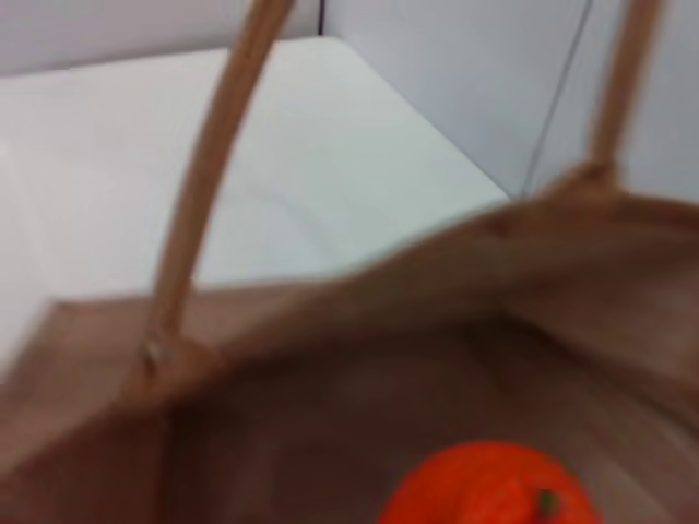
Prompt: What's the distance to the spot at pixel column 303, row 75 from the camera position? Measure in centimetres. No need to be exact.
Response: 71 cm

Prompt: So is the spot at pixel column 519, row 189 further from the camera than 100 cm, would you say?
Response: no

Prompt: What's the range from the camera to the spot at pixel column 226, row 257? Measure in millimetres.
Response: 490 mm

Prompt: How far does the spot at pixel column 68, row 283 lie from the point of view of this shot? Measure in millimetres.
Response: 458 mm

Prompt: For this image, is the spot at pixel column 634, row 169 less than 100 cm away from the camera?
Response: yes

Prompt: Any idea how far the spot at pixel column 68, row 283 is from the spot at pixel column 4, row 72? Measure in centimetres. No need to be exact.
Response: 33 cm

